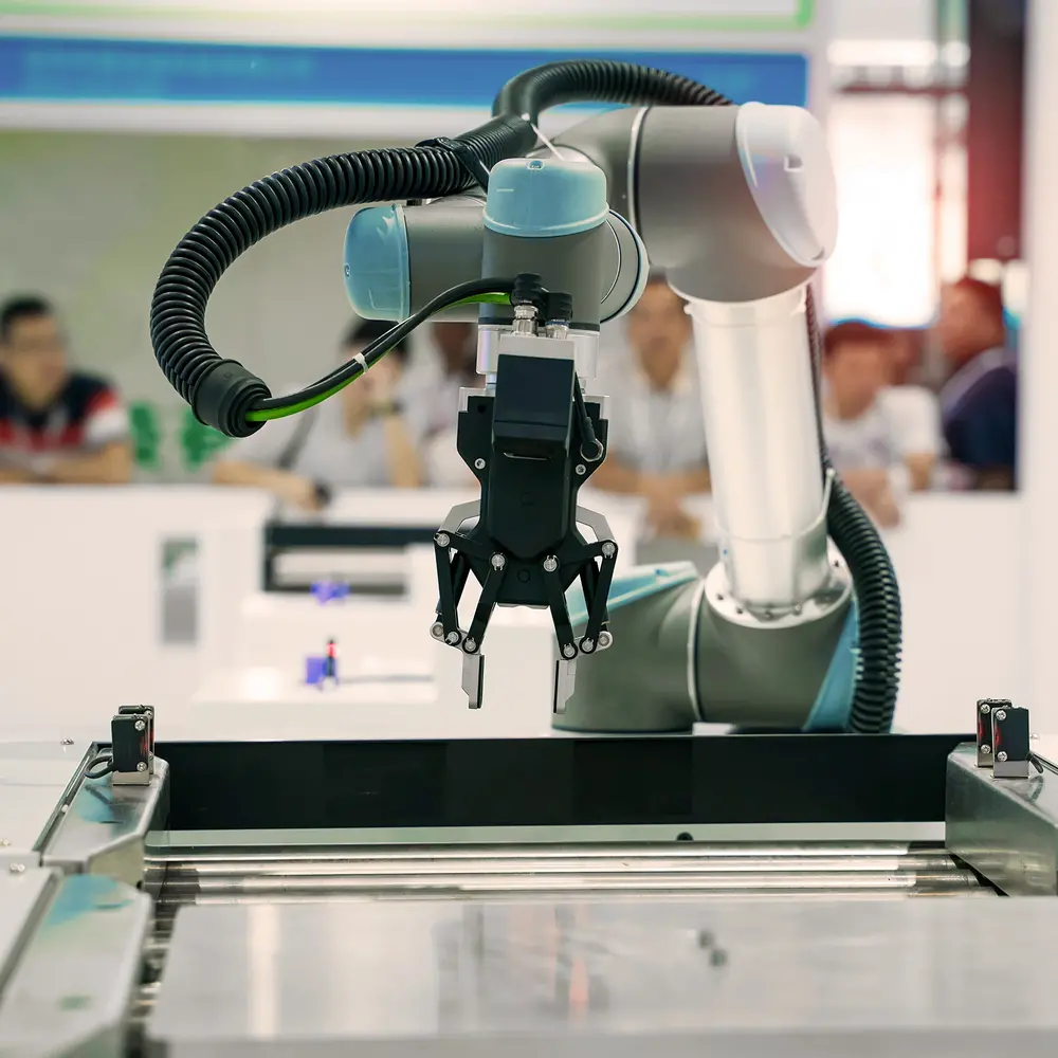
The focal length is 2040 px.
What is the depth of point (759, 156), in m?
1.538
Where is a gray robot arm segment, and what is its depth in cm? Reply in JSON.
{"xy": [703, 667], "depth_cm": 175.4}
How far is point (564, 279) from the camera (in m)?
1.346
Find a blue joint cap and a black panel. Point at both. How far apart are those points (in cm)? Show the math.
Blue joint cap: pixel (545, 198), depth ~ 133.5 cm
Black panel: pixel (557, 779), depth ~ 152.6 cm
Offset in the image plane ~ 40.4 cm
Depth offset = 152.6 - 133.5 = 19.1 cm
Total distance = sqrt(offset in the image plane**2 + depth offset**2) = sqrt(40.4**2 + 19.1**2) = 44.7 cm
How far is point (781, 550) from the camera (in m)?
1.709
